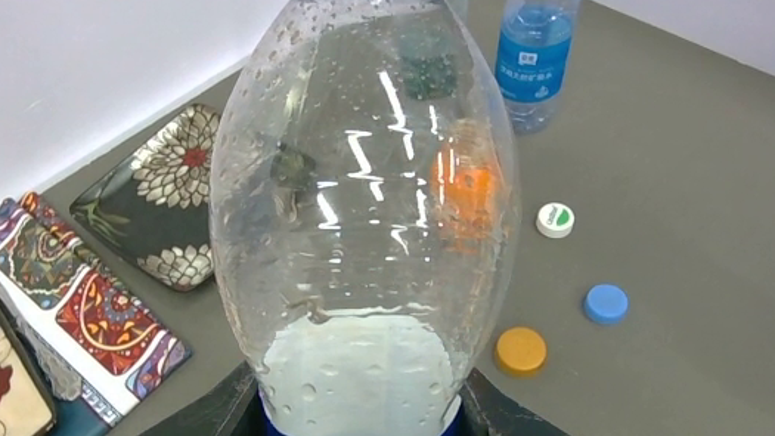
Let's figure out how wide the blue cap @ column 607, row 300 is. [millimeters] 35
